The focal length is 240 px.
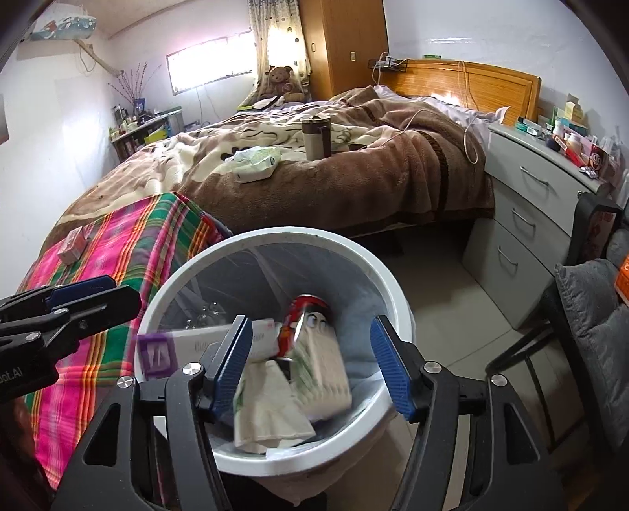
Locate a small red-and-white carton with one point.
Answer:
[73,241]

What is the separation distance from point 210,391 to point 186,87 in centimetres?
291.0

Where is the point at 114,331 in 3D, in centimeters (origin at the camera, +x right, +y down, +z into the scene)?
(-20.6, 7.5, 18.6)

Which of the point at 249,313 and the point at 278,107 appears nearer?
the point at 249,313

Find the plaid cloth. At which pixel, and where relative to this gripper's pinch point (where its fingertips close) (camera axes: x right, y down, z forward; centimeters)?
(130, 243), offset (-28.0, -6.3, 17.4)

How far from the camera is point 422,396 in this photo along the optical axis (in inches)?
2.53

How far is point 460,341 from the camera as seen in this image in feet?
2.068

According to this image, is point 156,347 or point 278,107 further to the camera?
point 278,107

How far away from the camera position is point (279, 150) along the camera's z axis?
639 mm

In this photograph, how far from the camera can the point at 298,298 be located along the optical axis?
278mm

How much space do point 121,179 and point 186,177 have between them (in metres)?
0.476

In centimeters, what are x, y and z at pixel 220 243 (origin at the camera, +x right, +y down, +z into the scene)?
(-10.1, -2.0, 26.6)

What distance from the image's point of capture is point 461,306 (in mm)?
721

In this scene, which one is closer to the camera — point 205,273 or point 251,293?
point 205,273

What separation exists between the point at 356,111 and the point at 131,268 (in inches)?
44.03

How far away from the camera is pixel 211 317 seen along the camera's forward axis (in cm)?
23.1

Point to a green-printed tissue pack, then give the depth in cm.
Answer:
[322, 374], 19.7 cm

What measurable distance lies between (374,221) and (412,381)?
594mm

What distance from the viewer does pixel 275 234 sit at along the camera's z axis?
0.268 m

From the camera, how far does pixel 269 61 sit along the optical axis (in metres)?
1.808
